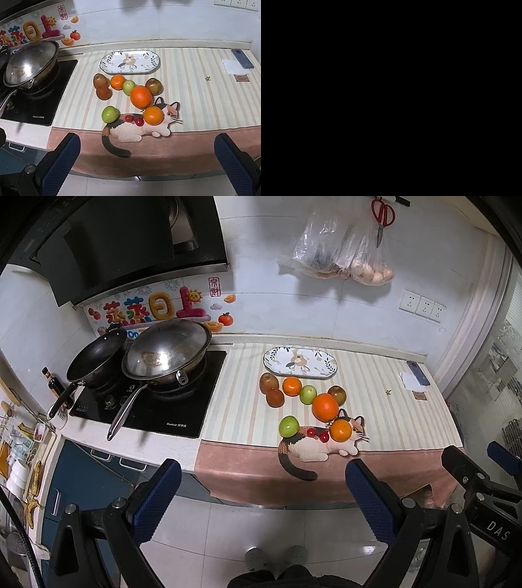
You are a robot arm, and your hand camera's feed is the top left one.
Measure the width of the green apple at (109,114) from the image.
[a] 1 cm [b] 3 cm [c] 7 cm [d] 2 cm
[c]
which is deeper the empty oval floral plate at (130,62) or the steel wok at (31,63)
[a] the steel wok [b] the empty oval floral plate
[b]
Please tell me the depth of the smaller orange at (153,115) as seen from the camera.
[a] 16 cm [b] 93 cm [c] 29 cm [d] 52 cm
[d]
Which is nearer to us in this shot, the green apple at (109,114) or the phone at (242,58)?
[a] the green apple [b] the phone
[a]
